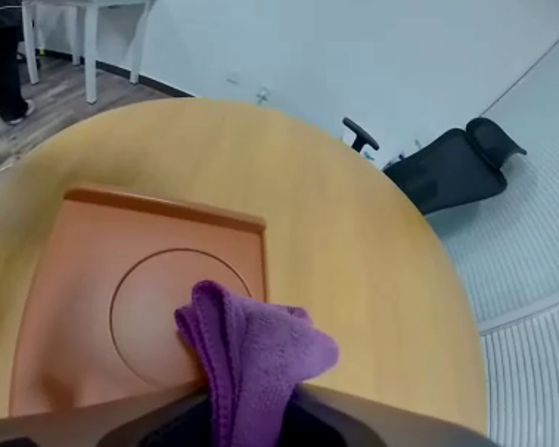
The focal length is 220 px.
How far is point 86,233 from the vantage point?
10.5cm

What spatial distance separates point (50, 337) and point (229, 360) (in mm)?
94

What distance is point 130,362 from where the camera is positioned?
0.081 m

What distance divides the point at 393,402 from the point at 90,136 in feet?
1.739

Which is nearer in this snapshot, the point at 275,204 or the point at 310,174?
the point at 275,204

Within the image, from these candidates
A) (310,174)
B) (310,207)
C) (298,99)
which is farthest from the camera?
(298,99)

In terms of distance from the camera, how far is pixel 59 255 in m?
0.090

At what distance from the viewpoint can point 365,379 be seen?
8.73 inches

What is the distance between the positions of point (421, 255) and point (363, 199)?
0.195 metres

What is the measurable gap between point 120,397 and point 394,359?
0.331 m

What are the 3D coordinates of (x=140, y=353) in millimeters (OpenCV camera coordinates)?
(-70, 63, 86)

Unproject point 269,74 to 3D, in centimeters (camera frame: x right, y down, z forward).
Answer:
(-5.3, -109.6, 154.8)

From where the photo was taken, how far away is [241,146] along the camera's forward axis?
360 millimetres

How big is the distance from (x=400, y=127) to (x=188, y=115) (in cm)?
164.7

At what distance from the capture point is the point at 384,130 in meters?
1.587

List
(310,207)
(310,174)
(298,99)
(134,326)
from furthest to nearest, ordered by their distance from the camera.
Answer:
(298,99)
(310,174)
(310,207)
(134,326)

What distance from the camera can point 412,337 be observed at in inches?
12.22

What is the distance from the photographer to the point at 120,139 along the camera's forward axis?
251mm

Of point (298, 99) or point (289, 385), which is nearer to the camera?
point (289, 385)

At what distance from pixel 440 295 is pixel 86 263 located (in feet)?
1.985

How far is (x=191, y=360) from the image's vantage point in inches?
3.78

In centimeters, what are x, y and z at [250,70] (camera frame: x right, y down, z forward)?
(-19.0, -114.8, 155.0)
